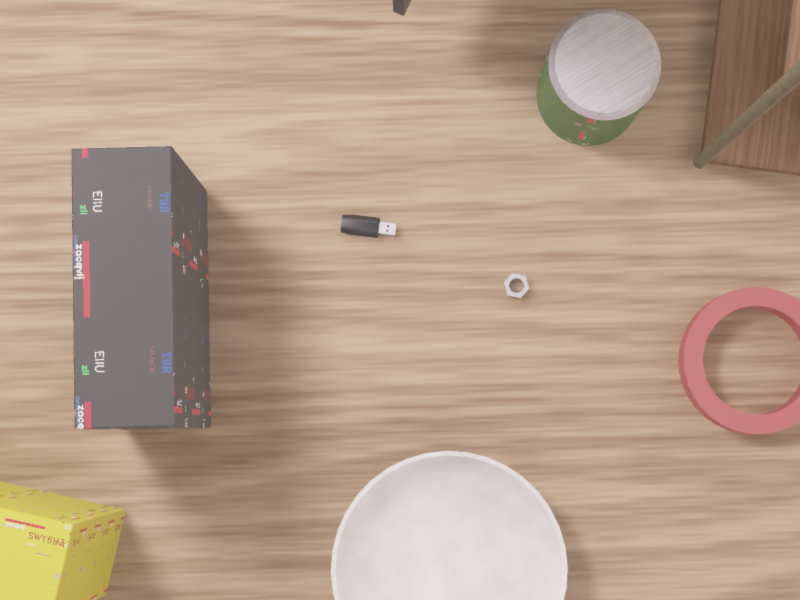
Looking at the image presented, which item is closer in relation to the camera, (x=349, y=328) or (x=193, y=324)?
(x=193, y=324)

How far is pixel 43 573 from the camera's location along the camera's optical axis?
1.019 meters

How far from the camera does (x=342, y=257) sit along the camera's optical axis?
48.46 inches

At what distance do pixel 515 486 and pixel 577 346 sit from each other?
0.112m

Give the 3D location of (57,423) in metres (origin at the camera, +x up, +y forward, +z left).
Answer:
(-0.087, 1.222, 0.242)

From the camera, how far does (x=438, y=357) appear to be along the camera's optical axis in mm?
1225

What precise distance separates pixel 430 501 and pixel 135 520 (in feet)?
0.682

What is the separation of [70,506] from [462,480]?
0.880 feet

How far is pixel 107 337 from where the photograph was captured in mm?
1032

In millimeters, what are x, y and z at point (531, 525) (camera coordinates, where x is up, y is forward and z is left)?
(-156, 1196, -91)

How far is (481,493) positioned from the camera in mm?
1206

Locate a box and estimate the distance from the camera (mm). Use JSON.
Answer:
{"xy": [139, 290], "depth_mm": 1034}

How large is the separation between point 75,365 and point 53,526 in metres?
0.096

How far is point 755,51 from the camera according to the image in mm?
1231

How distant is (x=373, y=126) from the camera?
1238 millimetres

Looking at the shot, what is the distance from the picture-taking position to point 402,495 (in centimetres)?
120.4

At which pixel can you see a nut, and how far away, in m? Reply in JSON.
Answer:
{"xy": [522, 280], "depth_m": 1.221}
